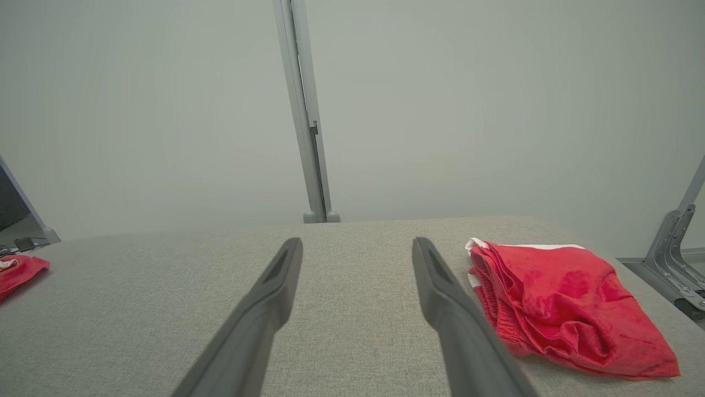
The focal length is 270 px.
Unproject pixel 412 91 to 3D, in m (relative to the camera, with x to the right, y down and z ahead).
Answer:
(0.147, -0.312, 0.654)

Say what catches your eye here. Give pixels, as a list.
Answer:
- metal bracket [674, 259]

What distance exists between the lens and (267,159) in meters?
0.779

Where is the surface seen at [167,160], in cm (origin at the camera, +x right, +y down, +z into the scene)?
(-54.7, -17.7, 79.8)

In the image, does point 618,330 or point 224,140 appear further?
point 224,140

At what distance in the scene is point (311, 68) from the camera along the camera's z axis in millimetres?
653

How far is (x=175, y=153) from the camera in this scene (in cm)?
78.7

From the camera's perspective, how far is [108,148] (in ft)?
2.595

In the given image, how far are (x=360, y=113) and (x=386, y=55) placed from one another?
14.0 centimetres

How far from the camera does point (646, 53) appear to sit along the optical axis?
0.558m

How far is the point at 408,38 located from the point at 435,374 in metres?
0.659

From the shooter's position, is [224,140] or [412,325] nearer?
[412,325]

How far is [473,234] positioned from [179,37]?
0.798 m

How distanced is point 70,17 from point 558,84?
119.3cm

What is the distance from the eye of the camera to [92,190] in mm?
863

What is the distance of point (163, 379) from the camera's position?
0.244 metres

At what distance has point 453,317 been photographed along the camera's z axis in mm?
73

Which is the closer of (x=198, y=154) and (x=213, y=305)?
(x=213, y=305)
